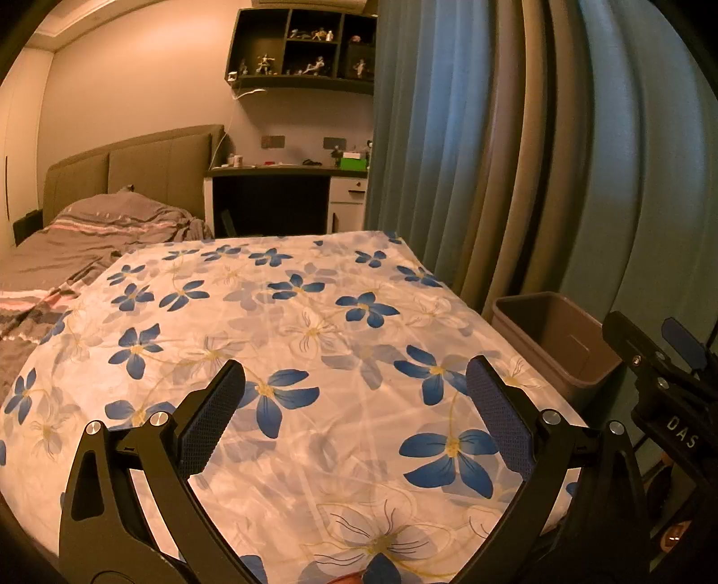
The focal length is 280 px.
How far away from the viewer does the spot at pixel <251, 130> sit? Reply in plain English.
It's about 165.9 cm away.
Compute the norm of the vector from the spot at pixel <155, 281> to the spot at pixel <251, 130>. Reply in plain English.
Around 168.8 cm.
Roughly how far is the spot at pixel <372, 336> from the spot at pixel <231, 295> in the actual scene? Reply in plain English.
Around 25.0 cm, point to point.
Could you figure out which of the spot at pixel <516, 428> and the spot at pixel <231, 295> is farther away? Reply in plain English.
The spot at pixel <231, 295> is farther.
For my depth test, please say which of the spot at pixel <377, 105> and the spot at pixel <372, 336> is the farther object. Reply in plain English.
That's the spot at pixel <377, 105>.
